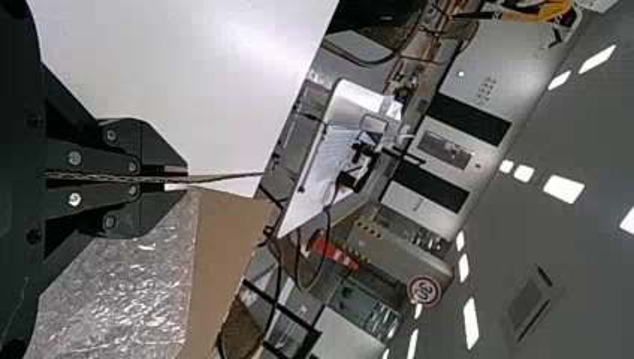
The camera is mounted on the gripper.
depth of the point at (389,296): 8.90 metres
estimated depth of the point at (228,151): 0.44 metres
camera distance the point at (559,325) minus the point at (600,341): 0.53 metres
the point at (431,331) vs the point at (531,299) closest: The point at (531,299)
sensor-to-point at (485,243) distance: 6.48 metres
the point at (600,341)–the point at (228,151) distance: 3.21 metres
